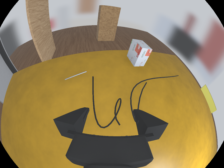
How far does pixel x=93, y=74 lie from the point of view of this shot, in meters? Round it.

0.21 meters

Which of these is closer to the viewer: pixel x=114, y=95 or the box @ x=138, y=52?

pixel x=114, y=95

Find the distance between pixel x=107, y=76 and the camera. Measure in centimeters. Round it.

21 centimeters

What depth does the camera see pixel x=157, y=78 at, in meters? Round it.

0.24 meters

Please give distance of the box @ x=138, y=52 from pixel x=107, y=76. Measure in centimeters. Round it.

12 centimeters

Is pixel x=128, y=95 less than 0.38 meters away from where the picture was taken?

yes

